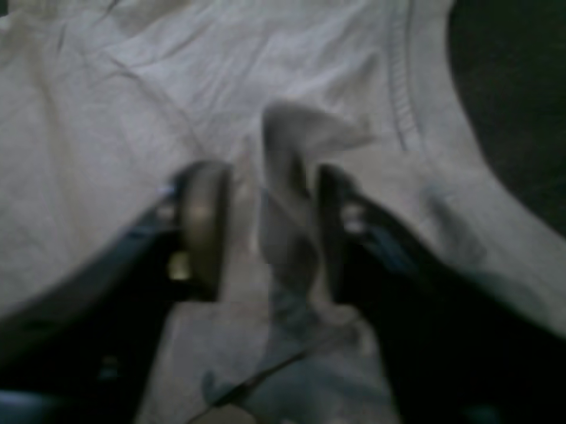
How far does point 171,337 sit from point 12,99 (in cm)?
24.8

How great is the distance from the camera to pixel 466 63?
160 mm

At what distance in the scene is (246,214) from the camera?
6.43 inches

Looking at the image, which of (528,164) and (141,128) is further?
(141,128)

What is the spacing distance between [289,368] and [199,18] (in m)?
0.218

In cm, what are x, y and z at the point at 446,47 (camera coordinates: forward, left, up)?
(16.3, -8.1, 8.2)

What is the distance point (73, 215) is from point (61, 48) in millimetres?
140

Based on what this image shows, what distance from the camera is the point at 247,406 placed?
6.00 inches

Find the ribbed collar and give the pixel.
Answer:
[404, 107]

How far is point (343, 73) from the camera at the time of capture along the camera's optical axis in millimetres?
176

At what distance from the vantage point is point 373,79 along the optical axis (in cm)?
17.2

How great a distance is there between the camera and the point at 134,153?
0.708ft

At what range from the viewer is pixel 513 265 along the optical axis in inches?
5.69

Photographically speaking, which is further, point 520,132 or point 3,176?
point 3,176

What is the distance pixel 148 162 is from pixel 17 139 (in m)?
0.139

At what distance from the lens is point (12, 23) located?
274 millimetres

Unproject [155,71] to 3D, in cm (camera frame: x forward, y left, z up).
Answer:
(21.8, 8.8, 9.7)
